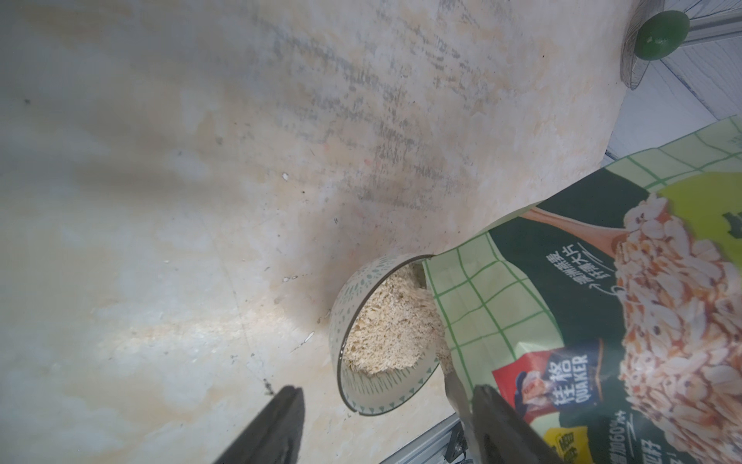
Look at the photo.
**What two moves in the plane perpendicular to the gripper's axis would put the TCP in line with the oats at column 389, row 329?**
0.8 cm right, 5.2 cm down

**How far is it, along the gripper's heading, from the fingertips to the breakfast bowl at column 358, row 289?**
~7.2 cm

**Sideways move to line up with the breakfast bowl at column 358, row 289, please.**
1.3 cm left

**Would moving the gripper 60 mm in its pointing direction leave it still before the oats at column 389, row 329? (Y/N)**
Y

